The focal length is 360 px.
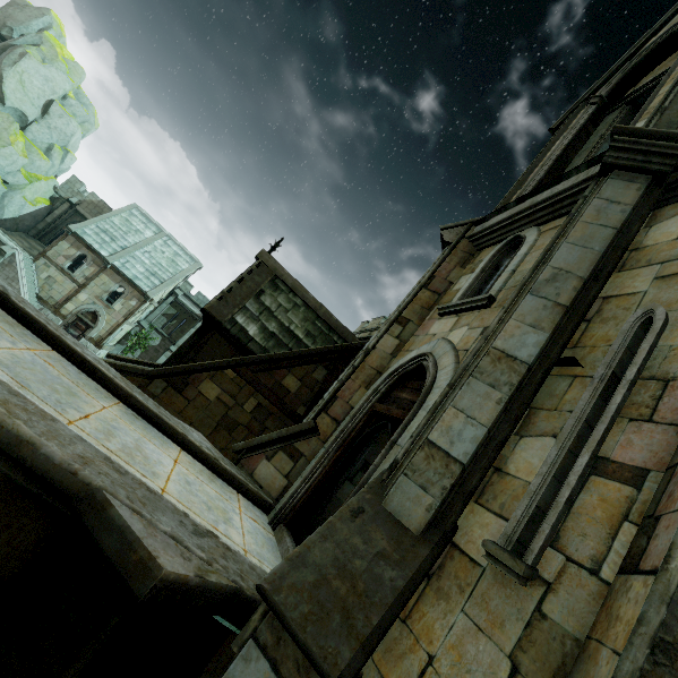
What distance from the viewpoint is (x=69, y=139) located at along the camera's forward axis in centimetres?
3398

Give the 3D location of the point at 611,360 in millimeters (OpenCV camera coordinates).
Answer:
(2927, 231, 3884)

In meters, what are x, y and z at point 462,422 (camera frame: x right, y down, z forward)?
(1.37, 0.93, 4.04)

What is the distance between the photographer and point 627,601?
2.21 meters

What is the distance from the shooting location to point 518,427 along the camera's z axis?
14.1 ft

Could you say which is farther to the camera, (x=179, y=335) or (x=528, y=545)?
(x=179, y=335)

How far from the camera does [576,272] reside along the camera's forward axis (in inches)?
180

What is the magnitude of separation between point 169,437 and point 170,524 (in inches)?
133

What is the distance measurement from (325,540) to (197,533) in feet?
4.05

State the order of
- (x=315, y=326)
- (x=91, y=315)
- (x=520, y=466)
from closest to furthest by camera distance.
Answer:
1. (x=520, y=466)
2. (x=315, y=326)
3. (x=91, y=315)

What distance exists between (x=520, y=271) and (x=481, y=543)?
4.46 meters

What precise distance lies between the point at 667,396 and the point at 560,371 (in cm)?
121

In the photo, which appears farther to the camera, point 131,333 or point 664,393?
point 131,333

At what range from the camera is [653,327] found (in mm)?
3752

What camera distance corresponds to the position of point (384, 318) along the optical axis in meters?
25.6

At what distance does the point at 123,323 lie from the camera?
3173 cm

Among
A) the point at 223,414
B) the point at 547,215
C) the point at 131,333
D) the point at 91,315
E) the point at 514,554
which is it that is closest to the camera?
the point at 514,554

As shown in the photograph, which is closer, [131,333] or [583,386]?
[583,386]

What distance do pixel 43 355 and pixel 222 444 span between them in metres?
6.22

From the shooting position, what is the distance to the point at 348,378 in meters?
7.71

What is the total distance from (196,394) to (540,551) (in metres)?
9.55

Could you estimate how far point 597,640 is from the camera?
232cm

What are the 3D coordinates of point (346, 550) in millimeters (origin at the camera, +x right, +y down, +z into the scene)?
(74, 1955, 3380)
